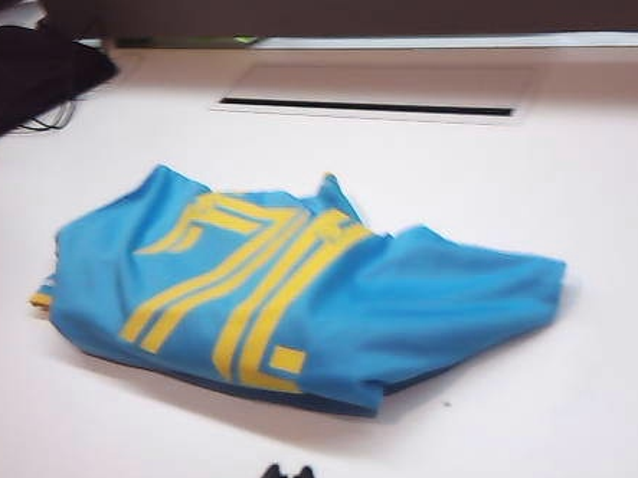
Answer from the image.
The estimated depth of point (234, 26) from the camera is 85.1 cm.
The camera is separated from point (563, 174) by 55.9 cm.
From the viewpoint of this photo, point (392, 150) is 65.2 cm away.
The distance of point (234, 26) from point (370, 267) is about 48.9 cm.
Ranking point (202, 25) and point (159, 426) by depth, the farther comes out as point (202, 25).
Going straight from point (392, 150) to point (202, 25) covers 36.9 cm.
